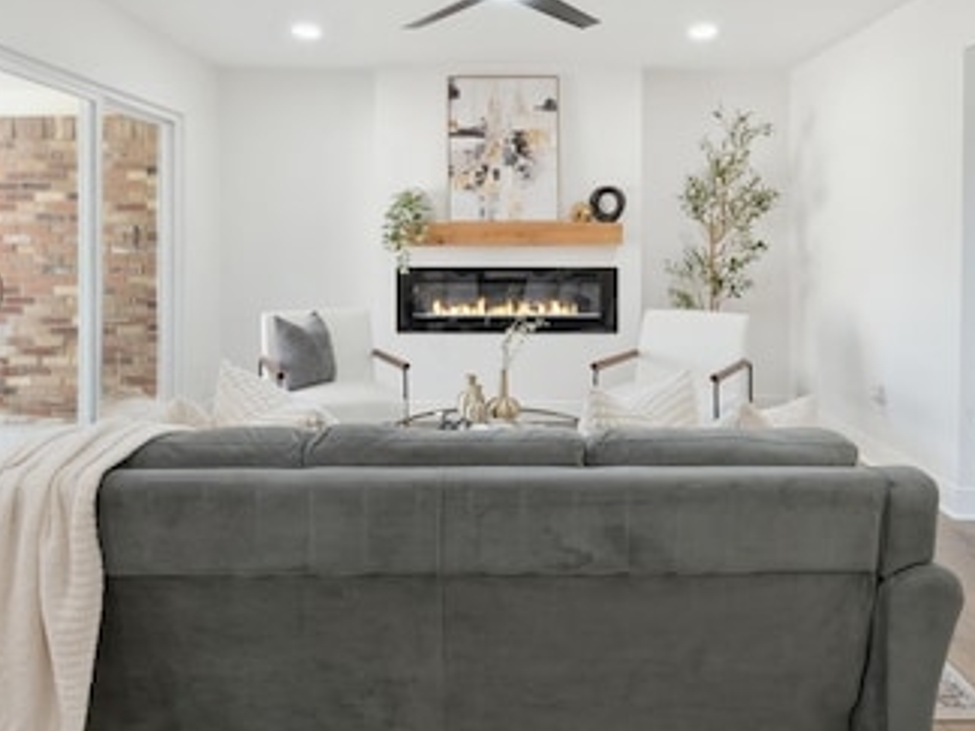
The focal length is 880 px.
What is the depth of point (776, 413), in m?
2.395
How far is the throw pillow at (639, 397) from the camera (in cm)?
259.2
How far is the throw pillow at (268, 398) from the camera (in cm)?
263.1
